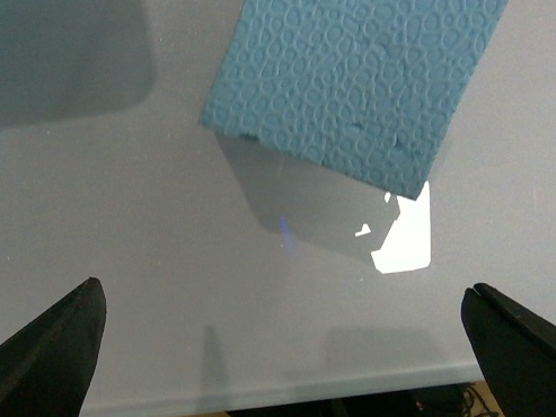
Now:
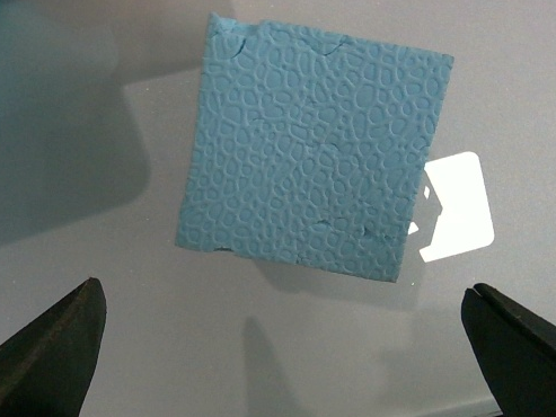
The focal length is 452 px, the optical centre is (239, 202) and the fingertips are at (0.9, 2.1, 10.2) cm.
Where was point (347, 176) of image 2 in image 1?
[390, 81]
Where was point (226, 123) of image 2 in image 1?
out of view
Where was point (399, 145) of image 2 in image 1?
[447, 59]
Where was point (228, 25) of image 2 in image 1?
out of view
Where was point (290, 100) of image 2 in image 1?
out of view
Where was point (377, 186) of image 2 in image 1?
[417, 97]
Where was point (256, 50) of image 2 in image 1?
out of view
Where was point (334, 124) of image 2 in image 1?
[387, 24]
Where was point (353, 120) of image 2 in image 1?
[407, 23]
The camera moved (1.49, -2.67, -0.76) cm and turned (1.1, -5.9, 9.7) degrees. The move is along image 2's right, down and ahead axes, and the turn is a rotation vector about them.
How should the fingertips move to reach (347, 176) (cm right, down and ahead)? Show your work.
Same point in image 1: (390, 81)
Lens distortion: small
Without the rotation = (390, 81) rotated by (-1.1, 5.9, -9.7) degrees = (420, 57)
Parallax in y = 57 − 176 = -119 px
Pixels from centre = 57 − 202 = -145 px
Depth = (focal length × move down − pixels from centre × move ahead) ÷ parallax = (452 × (-2.67) − (-145) × (-0.76)) ÷ (-119) = (-1206.84 − 110.2) ÷ (-119) = -1317.04 ÷ (-119) = 11.1 cm
Right of the camera = (x − centre x) × depth ÷ focal length = (347 − 239) × 11.1 ÷ 452 = 2.7 cm
Down from the camera = (y − centre y) × depth ÷ focal length = (176 − 202) × 11.1 ÷ 452 = -0.6 cm
From the fingertips = (right, down, depth) − fingertips = (2.7, -0.6, 11.1) − (0.9, 2.1, 10.2) = (1.8, -2.7, 0.9) cm
Would closing now pinch that exact spot? no
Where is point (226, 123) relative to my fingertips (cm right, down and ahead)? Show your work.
Same point in image 1: out of view, so can't triangulate
Estimated depth ≈ 10.9 cm
Right of the camera = (x − centre x) × depth ÷ focal length = (226 − 239) × 10.9 ÷ 452 = -0.3 cm
Down from the camera = (y − centre y) × depth ÷ focal length = (123 − 202) × 10.9 ÷ 452 = -1.9 cm
From the fingertips = (right, down, depth) − fingertips = (-0.3, -1.9, 10.9) − (0.9, 2.1, 10.2) = (-1.2, -4.0, 0.7) cm
Would closing now pinch that exact spot? no
